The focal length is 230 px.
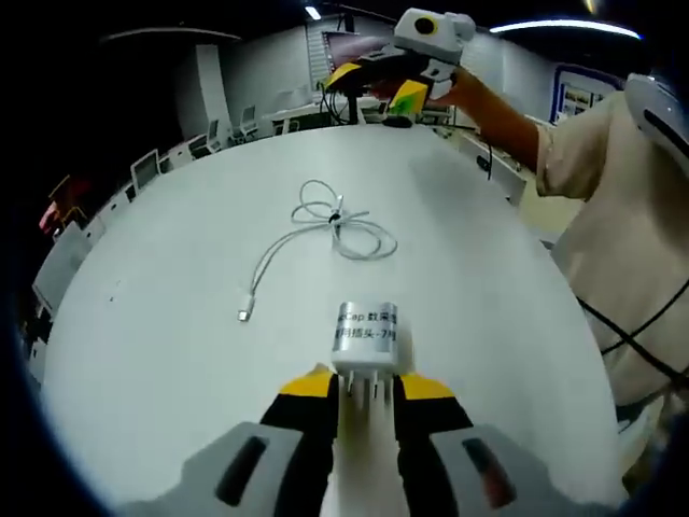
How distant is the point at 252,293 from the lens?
18.6 centimetres

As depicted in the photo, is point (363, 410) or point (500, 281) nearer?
point (363, 410)

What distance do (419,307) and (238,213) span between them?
0.276 metres

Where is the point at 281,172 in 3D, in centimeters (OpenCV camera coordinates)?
(-14.9, -17.5, 38.3)

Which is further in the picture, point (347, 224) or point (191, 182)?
point (191, 182)

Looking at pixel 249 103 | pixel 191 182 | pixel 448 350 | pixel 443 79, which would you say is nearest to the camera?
pixel 448 350

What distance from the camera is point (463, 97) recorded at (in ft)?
0.781

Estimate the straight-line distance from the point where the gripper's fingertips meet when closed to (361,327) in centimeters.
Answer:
2.0

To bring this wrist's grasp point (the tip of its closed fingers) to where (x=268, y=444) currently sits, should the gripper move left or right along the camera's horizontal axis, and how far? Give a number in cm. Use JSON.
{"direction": "left", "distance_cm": 2.5}

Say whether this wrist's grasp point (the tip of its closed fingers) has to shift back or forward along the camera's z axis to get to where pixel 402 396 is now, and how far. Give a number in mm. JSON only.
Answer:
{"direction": "back", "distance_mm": 41}

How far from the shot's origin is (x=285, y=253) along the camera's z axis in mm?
220

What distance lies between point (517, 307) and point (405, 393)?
0.438 ft

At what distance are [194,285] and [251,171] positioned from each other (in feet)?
1.052

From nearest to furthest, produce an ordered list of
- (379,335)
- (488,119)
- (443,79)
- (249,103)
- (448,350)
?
(379,335)
(448,350)
(443,79)
(488,119)
(249,103)

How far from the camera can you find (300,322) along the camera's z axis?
6.46 inches

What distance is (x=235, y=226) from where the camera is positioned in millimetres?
267

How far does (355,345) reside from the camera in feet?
0.357

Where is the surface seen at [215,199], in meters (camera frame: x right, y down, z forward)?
(-0.266, -0.122, 0.342)

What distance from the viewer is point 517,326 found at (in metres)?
0.143

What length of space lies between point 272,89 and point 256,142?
3.870 meters

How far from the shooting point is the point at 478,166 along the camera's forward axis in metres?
0.574

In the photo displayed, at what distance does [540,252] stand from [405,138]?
1.441ft

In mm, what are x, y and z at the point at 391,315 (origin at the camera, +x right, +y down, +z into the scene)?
(17, 26, 121)

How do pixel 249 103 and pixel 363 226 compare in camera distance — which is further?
pixel 249 103

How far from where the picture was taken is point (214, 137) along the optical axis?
7.547 feet

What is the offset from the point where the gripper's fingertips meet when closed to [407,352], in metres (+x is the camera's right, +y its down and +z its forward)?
(0.034, 0.007, 0.018)

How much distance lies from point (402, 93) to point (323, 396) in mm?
220
